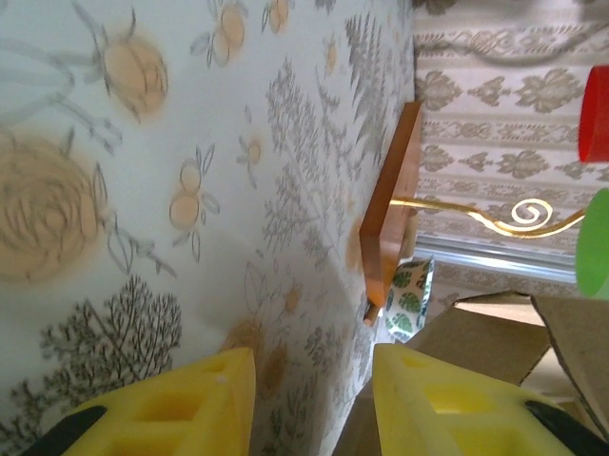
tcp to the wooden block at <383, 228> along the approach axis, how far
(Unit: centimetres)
21.8 cm
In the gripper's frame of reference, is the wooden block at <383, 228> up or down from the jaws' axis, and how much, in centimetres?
6.7 cm down
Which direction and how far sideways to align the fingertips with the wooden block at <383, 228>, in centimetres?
6.2 cm right
